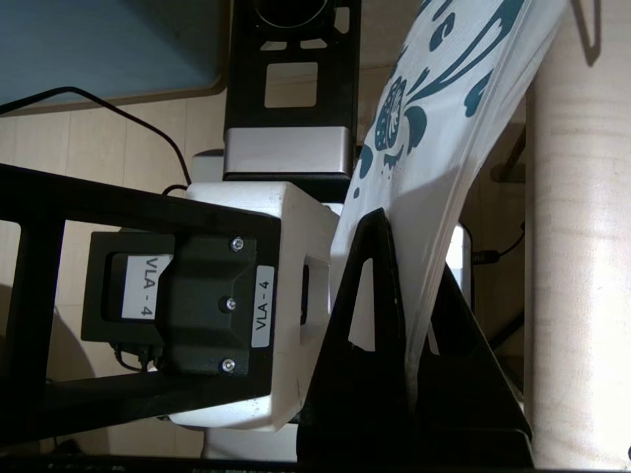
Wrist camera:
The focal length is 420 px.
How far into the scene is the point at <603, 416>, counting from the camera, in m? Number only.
0.248
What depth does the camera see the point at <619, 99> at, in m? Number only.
0.267
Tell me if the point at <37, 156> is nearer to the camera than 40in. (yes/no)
no
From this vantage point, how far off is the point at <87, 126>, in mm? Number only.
1396
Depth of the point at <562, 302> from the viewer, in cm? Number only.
27.0
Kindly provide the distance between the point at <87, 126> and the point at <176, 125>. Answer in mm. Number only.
318
